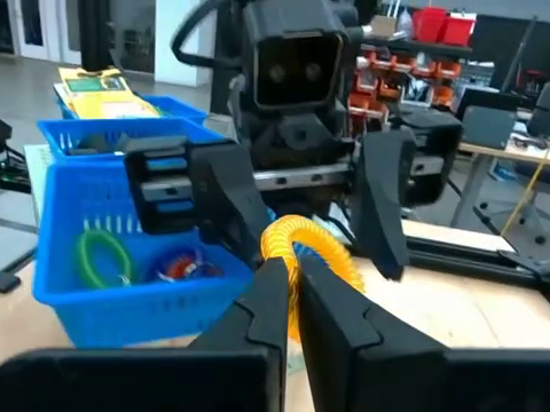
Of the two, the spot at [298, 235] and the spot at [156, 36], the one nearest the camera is the spot at [298, 235].
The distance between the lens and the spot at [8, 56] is 5.43 metres.
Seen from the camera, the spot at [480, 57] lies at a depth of 4.35 metres.
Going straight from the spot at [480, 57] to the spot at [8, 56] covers 6.58 metres.
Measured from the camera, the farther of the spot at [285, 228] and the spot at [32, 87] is the spot at [32, 87].
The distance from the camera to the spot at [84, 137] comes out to 0.33 metres.
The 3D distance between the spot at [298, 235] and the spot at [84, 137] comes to 0.28 metres.
